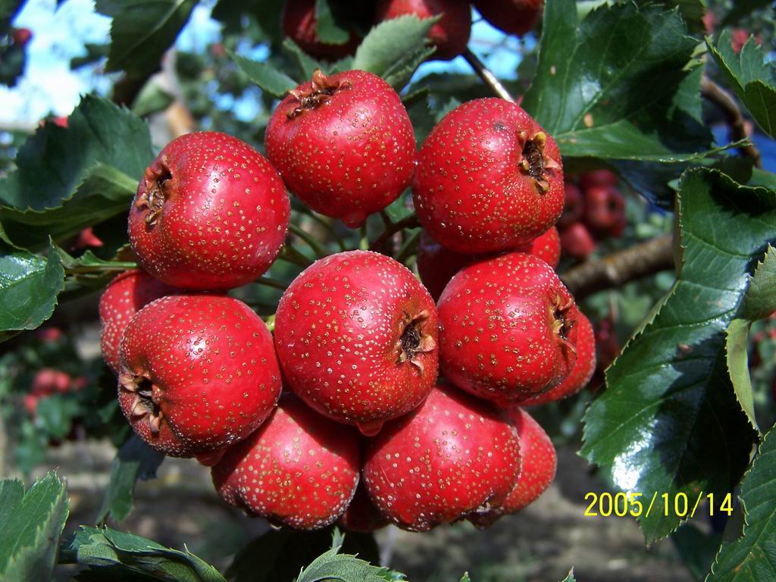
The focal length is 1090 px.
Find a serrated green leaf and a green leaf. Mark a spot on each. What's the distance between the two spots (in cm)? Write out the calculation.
Serrated green leaf: pixel (686, 361), depth ≈ 17.6 cm
Green leaf: pixel (740, 366), depth ≈ 16.8 cm
Gap across the image ≈ 0.6 cm
Depth gap = 17.6 - 16.8 = 0.8 cm
Total distance = sqrt(gap across the image^2 + depth gap^2) = sqrt(0.6^2 + 0.8^2) = 1.0 cm
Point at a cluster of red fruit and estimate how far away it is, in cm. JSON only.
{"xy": [352, 315], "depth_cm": 15.3}
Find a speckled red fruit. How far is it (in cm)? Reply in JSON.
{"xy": [358, 339], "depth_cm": 15.2}
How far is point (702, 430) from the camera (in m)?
0.173
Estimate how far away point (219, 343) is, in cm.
15.5
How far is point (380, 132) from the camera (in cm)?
16.1
